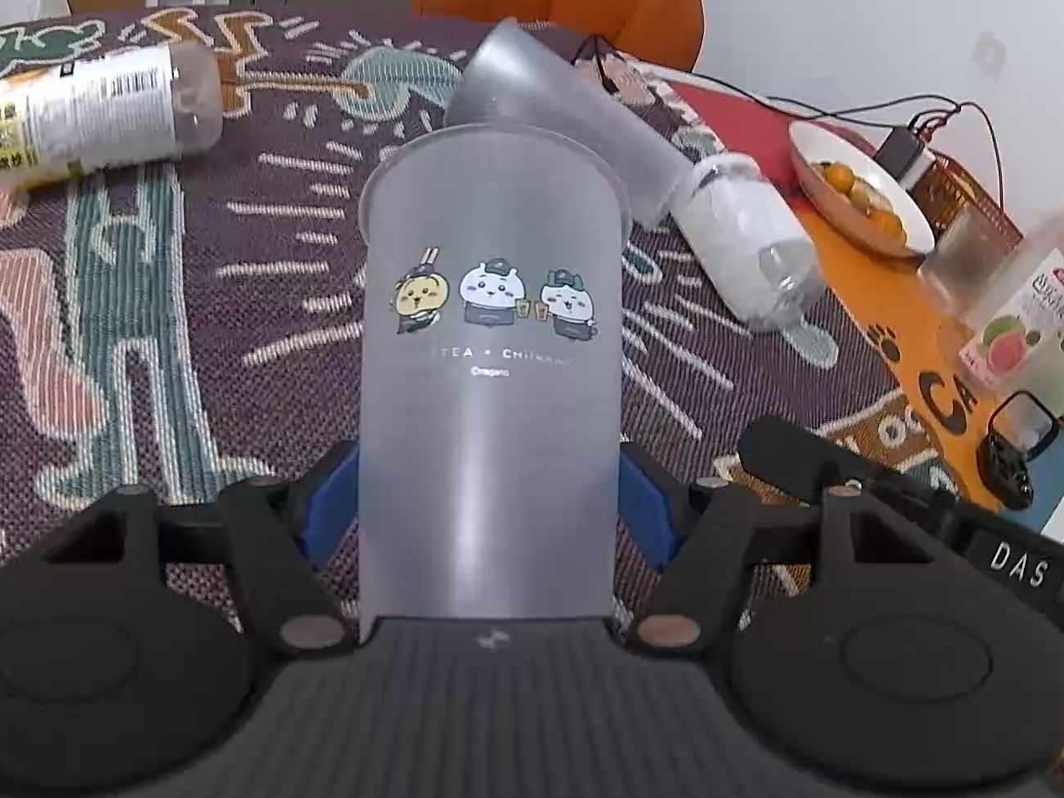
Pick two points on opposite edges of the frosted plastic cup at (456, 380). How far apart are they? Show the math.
True size: about 5.5 cm
Edges: (362, 380), (620, 381)
Apparent size = sqrt((620 - 362)^2 + (381 - 380)^2) = 258 px
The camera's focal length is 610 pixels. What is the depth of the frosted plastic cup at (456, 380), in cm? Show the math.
Depth = focal length * true size / apparent size = 610 * 5.5 / 258 = 13.0 cm
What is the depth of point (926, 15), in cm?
71.4
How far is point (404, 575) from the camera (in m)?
0.107
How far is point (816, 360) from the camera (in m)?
0.363
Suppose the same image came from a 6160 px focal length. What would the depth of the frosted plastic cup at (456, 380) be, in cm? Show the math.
Depth = focal length * true size / apparent size = 6160 * 5.5 / 258 = 131.3 cm
